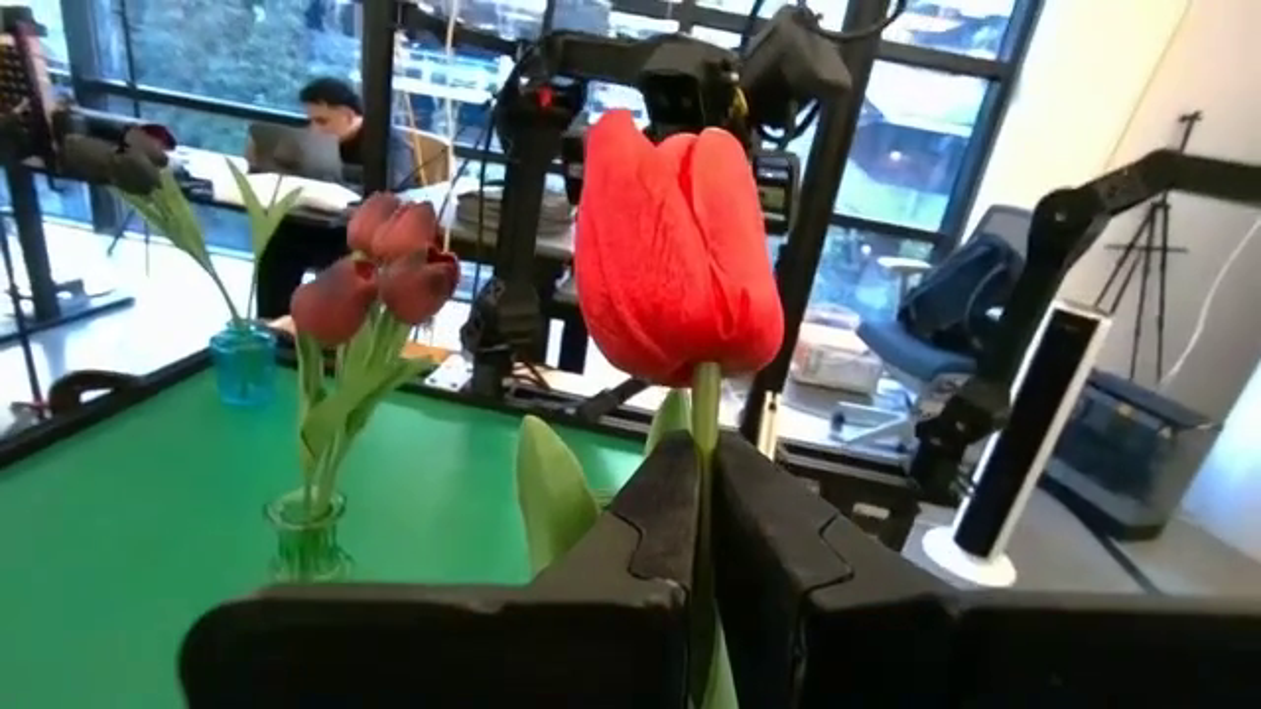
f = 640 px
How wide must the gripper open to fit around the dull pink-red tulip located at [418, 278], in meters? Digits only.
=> 0.031
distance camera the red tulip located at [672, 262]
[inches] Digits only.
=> 3.9
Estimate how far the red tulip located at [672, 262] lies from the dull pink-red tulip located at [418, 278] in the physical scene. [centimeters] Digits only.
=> 26.5
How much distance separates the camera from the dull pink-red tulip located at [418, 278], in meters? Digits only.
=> 0.333
